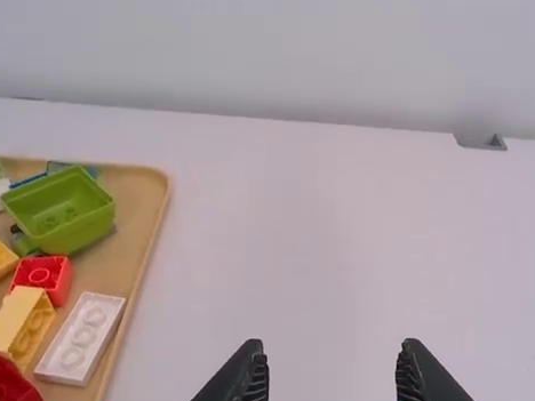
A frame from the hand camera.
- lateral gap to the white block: Left: 7 inches
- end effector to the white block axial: 6 inches
